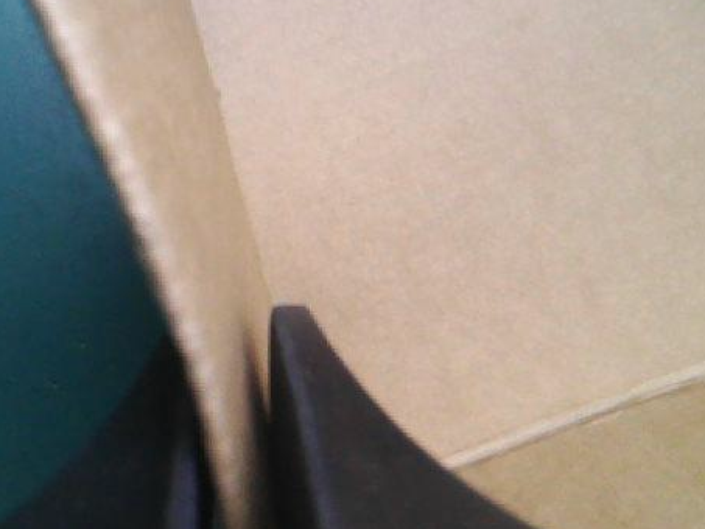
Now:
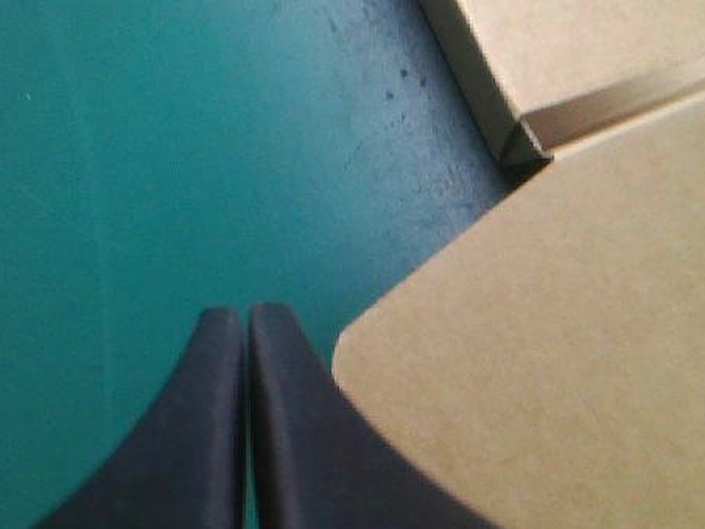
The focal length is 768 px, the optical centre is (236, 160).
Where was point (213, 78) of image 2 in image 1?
out of view
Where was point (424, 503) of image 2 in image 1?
on the gripper
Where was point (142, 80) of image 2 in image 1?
out of view
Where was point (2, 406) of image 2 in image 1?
out of view
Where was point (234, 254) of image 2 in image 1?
out of view
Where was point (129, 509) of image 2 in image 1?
on the gripper
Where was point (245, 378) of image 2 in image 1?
on the gripper
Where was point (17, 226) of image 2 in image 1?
out of view
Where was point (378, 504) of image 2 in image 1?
on the gripper
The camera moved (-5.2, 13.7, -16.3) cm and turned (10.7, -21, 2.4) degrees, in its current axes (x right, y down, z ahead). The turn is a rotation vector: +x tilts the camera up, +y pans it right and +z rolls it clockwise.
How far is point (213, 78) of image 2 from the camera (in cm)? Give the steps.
Match in image 1: out of view, so can't triangulate
Estimated depth ≈ 40.1 cm
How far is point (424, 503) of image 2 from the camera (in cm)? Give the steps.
Match in image 1: it moves with the camera, so can't triangulate
Estimated depth ≈ 6.7 cm
